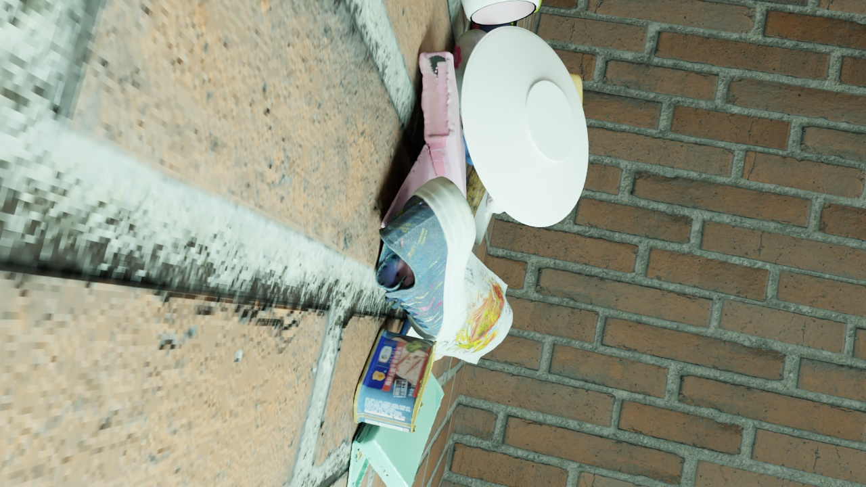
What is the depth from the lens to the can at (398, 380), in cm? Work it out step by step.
Edges: (405, 335), (380, 426)
True size parallel to the image plane ≈ 9.3 cm
Apparent size = sqrt((405 - 380)^2 + (426 - 335)^2) = 94 px
Focal length ≈ 620 px
Depth = focal length * true size / apparent size = 620 * 9.3 / 94 = 61.3 cm
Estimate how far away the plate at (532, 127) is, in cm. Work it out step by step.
Edges: (504, 26), (545, 227)
True size parallel to the image plane ≈ 23.0 cm
Apparent size = sqrt((545 - 504)^2 + (227 - 26)^2) = 205 px
Depth = focal length * true size / apparent size = 620 * 23.0 / 205 = 69.6 cm
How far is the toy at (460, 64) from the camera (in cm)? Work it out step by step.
Edges: (474, 28), (471, 210)
True size parallel to the image plane ≈ 21.8 cm
Apparent size = sqrt((474 - 471)^2 + (210 - 28)^2) = 182 px
Depth = focal length * true size / apparent size = 620 * 21.8 / 182 = 74.3 cm
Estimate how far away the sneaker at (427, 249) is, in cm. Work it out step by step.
Edges: (441, 176), (421, 336)
True size parallel to the image plane ≈ 15.0 cm
Apparent size = sqrt((441 - 421)^2 + (336 - 176)^2) = 161 px
Depth = focal length * true size / apparent size = 620 * 15.0 / 161 = 57.8 cm
